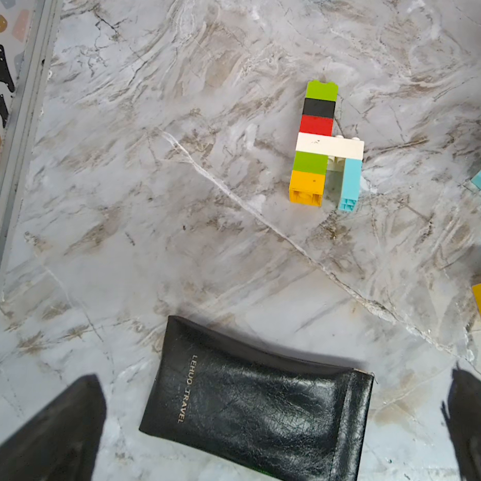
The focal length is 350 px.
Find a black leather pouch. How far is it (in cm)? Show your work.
Pixel: (271, 412)
Edge pixels: (156, 376), (363, 438)
Apparent size = √((363 − 156)² + (438 − 376)²) = 216 px
True size ≈ 17.3 cm
Distance = focal length × true size ÷ apparent size = 350 × 17.3 ÷ 216 = 28.0 cm
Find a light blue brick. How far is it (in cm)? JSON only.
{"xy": [354, 165], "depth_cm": 32.7}
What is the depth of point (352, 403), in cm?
27.6
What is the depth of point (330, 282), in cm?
32.5
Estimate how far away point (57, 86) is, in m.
0.419
